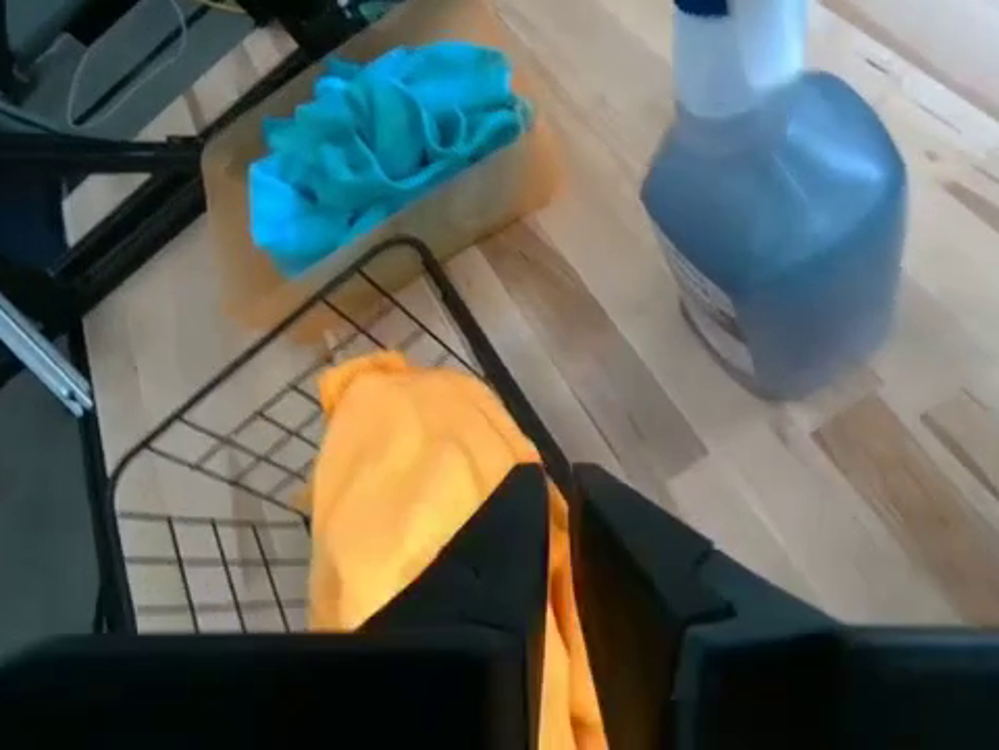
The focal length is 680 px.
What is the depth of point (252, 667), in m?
0.035
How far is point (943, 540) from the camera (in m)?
0.301
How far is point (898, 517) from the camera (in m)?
0.312
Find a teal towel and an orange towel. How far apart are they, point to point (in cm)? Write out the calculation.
Teal towel: at (415, 113), depth ≈ 41.2 cm
Orange towel: at (425, 446), depth ≈ 31.6 cm
Offset in the image plane ≈ 19.4 cm
Depth offset = 41.2 − 31.6 = 9.6 cm
Total distance = √(offset in the image plane² + depth offset²) = √(19.4² + 9.6²) = 21.6 cm
